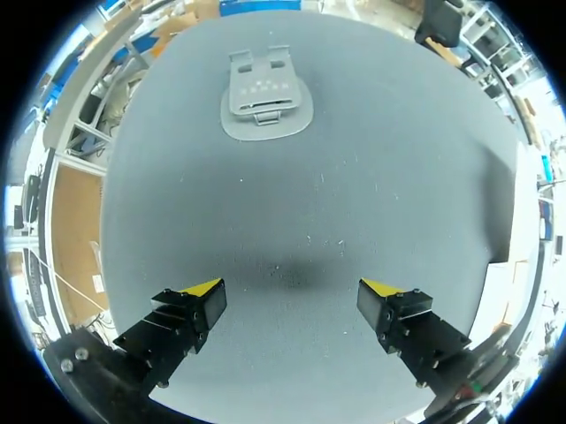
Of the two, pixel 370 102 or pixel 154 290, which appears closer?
pixel 154 290

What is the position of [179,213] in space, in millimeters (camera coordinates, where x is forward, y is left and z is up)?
(137, 94, 4)

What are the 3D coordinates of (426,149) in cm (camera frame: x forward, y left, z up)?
(15.2, -14.7, 7.4)

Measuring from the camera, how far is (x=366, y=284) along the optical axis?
0.312 ft

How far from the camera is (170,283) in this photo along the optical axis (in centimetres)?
13.3

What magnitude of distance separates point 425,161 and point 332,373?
0.776 ft

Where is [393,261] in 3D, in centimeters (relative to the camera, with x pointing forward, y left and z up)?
(14.3, -8.9, -3.7)

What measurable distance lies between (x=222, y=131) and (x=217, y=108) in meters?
0.029

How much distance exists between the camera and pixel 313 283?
0.139 m

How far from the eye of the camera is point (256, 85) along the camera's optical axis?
0.127 metres

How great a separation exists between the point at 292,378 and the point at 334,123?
245mm

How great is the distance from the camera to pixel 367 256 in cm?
14.2

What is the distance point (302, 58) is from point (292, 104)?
96 mm

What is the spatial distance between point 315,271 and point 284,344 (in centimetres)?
7.3

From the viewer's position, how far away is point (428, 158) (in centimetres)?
15.1

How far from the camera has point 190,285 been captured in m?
0.134

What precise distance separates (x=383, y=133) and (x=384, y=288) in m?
0.141

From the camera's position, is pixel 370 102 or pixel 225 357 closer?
pixel 225 357

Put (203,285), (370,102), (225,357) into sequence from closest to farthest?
(203,285) < (225,357) < (370,102)

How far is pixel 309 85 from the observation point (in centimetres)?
15.0

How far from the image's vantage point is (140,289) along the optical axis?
13.0 centimetres

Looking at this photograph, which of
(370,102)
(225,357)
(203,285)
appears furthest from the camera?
(370,102)

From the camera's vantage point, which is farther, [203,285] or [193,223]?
[193,223]
